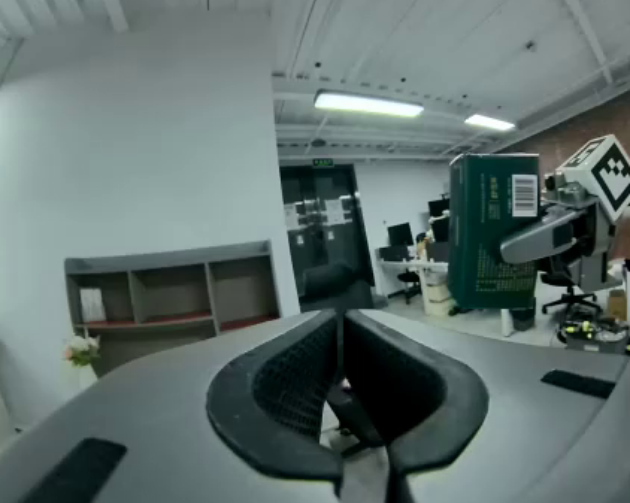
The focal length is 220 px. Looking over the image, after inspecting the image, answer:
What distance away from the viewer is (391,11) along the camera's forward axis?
104.1cm

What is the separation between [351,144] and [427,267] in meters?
2.461

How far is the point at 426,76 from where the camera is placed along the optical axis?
1.879 metres

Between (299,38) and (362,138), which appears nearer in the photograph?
(299,38)

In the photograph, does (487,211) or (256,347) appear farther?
(487,211)

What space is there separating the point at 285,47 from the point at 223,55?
0.762m

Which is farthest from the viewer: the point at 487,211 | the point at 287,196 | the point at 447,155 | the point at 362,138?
the point at 447,155

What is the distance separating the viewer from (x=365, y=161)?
413.2 centimetres

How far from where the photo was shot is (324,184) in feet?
12.986

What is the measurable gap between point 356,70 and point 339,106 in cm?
37.0

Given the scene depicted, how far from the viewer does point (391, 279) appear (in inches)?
167.44

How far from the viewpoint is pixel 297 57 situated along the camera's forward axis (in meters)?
1.518

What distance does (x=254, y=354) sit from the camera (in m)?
0.076

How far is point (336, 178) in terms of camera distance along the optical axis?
13.193ft

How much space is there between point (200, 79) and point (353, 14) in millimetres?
1254

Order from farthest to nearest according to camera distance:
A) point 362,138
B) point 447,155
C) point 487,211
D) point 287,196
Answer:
point 447,155 > point 287,196 > point 362,138 > point 487,211

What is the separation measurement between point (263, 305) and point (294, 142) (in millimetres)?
2897

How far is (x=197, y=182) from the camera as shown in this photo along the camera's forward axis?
37.65 inches

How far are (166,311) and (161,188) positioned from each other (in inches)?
21.47

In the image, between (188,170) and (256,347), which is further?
(188,170)

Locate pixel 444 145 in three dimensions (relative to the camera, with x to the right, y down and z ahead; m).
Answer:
(2.725, -2.137, 3.915)

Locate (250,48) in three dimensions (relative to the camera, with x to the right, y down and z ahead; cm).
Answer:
(-43.0, -120.6, 100.3)

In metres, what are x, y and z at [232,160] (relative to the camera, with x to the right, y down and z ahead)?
(-0.409, -0.426, 1.000)
